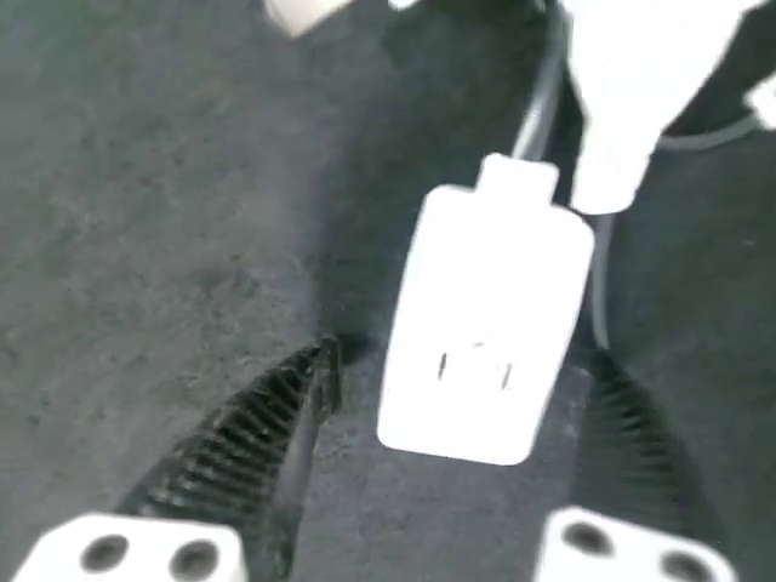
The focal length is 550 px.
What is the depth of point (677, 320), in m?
0.111
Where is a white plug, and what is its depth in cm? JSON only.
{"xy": [485, 327], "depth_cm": 9.4}
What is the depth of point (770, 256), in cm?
10.4
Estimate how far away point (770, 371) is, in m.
0.115
